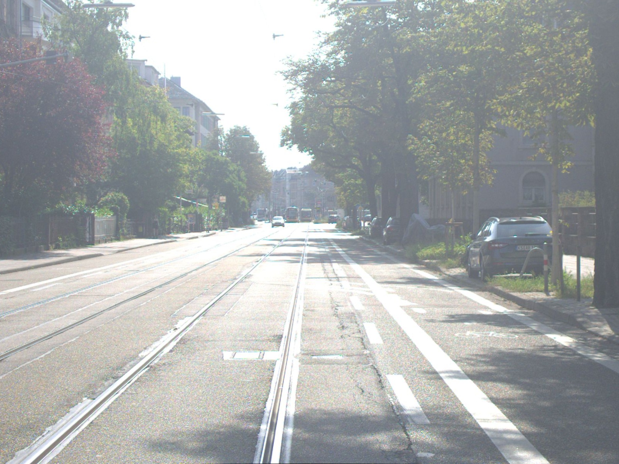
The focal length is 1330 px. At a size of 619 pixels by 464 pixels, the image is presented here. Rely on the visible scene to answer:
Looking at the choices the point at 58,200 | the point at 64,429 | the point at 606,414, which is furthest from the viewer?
the point at 58,200

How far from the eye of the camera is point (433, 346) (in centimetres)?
1683

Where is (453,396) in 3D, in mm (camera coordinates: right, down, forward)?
(1303, 1481, 11981)

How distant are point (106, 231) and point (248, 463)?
64464mm

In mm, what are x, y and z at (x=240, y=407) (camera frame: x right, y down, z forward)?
(-575, 1463, 11112)

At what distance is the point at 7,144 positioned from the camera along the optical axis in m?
52.5

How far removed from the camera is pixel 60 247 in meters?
58.2

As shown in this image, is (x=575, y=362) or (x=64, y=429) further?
(x=575, y=362)

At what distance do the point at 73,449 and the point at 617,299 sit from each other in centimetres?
1160

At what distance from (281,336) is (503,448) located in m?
8.96

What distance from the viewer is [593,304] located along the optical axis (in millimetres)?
23023

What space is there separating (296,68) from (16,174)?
48.8 ft

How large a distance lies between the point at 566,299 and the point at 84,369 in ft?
36.6

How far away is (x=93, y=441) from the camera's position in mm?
9195

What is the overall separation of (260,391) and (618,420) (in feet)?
10.7

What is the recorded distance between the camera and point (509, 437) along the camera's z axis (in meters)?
9.80

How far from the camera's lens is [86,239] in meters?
64.3

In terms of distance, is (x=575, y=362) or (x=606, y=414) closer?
(x=606, y=414)

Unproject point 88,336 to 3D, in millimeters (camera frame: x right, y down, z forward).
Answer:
(-3021, 1419, 18091)

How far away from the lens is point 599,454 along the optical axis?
9.18m

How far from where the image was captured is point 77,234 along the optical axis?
63.3 m

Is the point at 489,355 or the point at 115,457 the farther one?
the point at 489,355

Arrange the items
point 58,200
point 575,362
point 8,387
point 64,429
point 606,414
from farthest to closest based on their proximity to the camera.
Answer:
point 58,200, point 575,362, point 8,387, point 606,414, point 64,429
